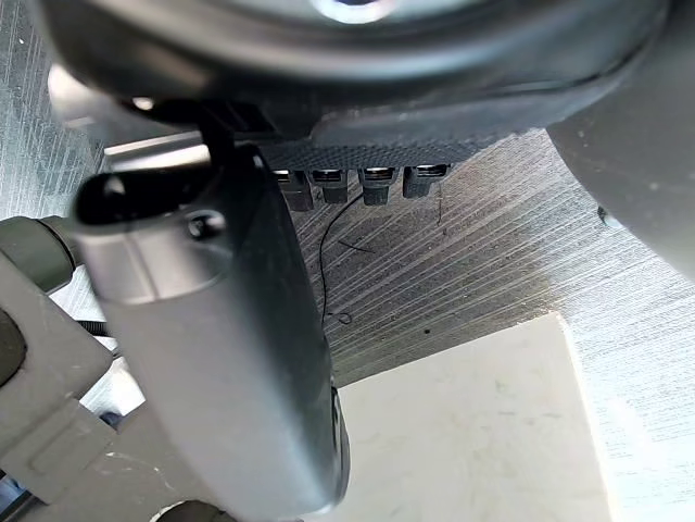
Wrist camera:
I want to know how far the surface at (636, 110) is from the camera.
About 76 mm
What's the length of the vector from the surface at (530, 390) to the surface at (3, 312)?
About 678 mm
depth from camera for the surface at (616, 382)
About 729 mm
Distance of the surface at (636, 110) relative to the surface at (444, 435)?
About 675 mm
